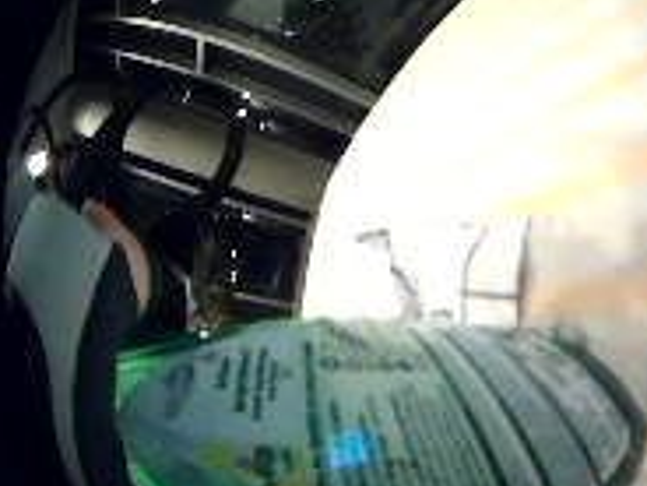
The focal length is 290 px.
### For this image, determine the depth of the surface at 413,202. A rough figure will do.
roughly 0.29 m

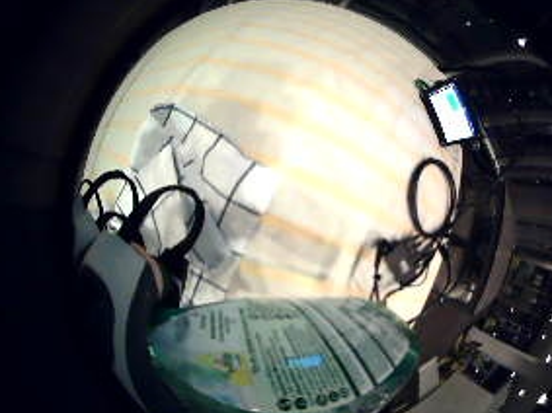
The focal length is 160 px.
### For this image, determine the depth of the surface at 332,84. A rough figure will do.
roughly 0.18 m

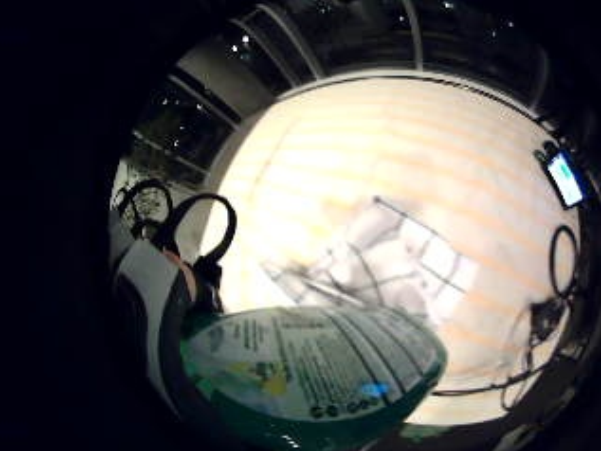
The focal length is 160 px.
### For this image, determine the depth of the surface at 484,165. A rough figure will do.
roughly 0.11 m

